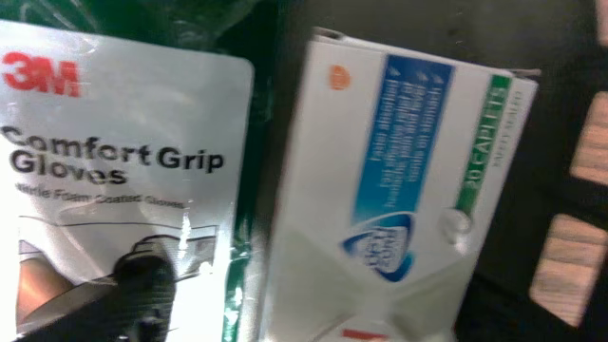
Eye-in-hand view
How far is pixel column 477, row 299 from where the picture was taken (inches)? 3.0 inches.
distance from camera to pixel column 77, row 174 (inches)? 3.0 inches.
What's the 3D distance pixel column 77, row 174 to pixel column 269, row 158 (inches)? 1.9 inches.
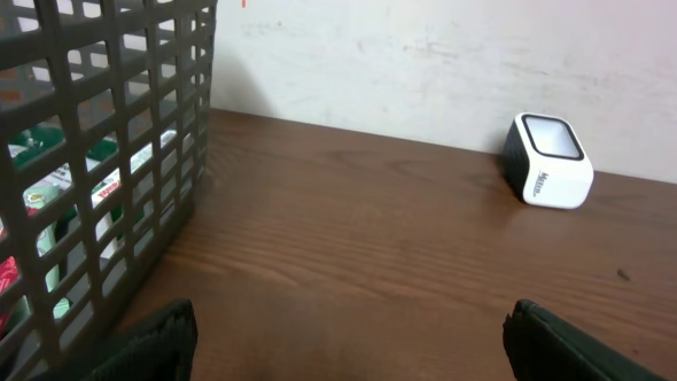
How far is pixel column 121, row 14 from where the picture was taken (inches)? 7.1 inches.
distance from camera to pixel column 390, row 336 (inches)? 11.3 inches.
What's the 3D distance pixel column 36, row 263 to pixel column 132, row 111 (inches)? 3.7 inches.
